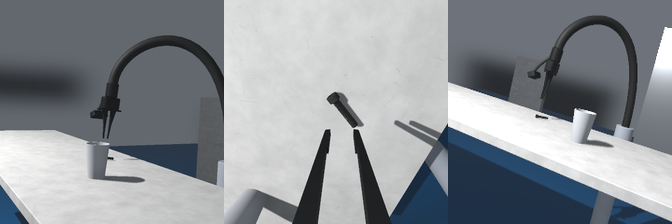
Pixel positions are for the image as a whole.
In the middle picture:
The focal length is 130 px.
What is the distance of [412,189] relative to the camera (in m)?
1.19

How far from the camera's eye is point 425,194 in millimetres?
1202

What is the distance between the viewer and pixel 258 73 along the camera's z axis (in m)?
0.17

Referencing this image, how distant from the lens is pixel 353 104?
0.565ft

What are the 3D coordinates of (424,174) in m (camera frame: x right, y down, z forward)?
(0.762, 0.540, 1.089)

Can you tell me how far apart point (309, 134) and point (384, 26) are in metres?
0.17

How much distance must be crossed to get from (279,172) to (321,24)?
0.26 m

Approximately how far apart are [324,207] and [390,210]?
0.14 m

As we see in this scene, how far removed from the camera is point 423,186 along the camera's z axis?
115.5 centimetres

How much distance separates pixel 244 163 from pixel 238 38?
0.22 m

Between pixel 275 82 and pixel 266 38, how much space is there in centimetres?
5.0

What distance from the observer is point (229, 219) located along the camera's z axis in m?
0.23

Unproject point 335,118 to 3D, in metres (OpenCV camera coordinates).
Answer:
(-0.001, 0.009, 0.185)

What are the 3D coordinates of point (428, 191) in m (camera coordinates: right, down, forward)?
(0.861, 0.735, 1.176)

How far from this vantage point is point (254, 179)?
0.27 m

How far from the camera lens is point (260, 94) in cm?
18.1

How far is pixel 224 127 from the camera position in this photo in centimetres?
21.6
